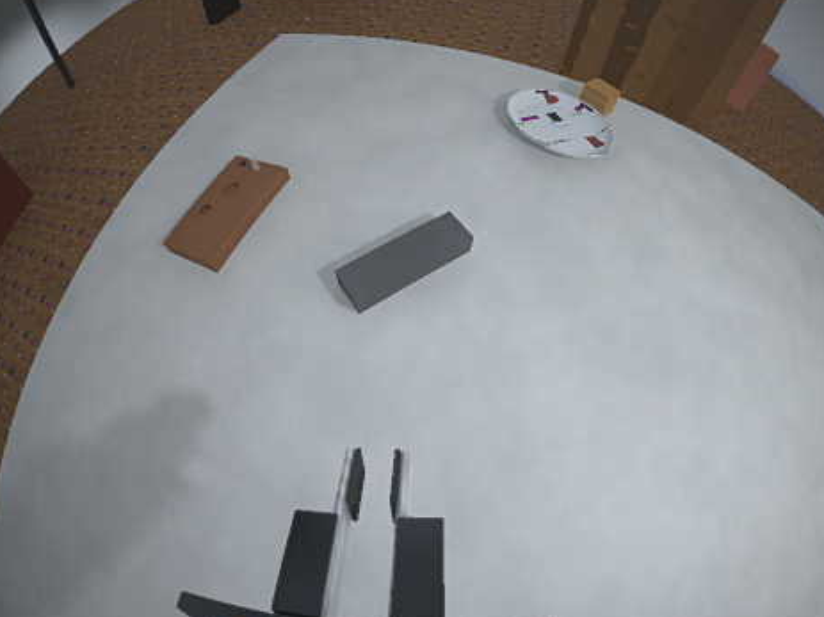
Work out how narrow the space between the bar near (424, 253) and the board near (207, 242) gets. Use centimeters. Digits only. 10.7
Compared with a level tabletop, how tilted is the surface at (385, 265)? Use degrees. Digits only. 0
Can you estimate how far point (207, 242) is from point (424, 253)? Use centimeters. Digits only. 19.0
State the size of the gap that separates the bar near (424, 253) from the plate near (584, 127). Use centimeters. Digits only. 15.1
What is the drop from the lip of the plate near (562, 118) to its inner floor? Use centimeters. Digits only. 1.3
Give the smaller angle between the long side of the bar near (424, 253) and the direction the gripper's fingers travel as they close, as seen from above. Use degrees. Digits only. 36
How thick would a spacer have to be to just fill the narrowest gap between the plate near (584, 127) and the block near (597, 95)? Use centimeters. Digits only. 1.0
